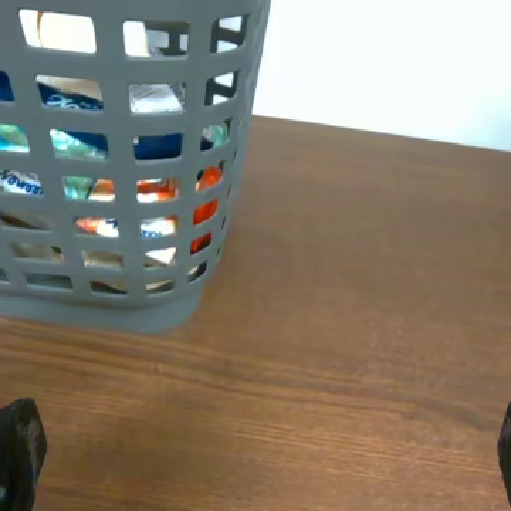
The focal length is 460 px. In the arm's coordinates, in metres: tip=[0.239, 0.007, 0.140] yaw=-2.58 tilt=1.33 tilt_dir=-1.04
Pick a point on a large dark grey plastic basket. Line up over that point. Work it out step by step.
Large dark grey plastic basket: pixel (9, 290)
Spot straight below the gripper: below the picture
Gap right in the picture ≈ -0.145 m
Gap up in the picture ≈ 0.147 m
Picture right, in the arm's axes = (cos(yaw), sin(yaw)) = (cos(-2.58), sin(-2.58)) = (-0.846, -0.533)
Picture up, in the arm's axes = (-sin(yaw), cos(yaw)) = (0.533, -0.846)
Move = gap right · picture right + gap up · picture up = -0.145 · (-0.846, -0.533) + 0.147 · (0.533, -0.846) = (0.201, -0.047) m
Goal = tip + move = (0.239, 0.007) + (0.201, -0.047) = (0.440, -0.040) m
Distance to move = √(0.201² + (-0.047)²) = 0.206 m
Lined up before moving (within 0.02 m)? 0.206 ≥ 0.02, so no
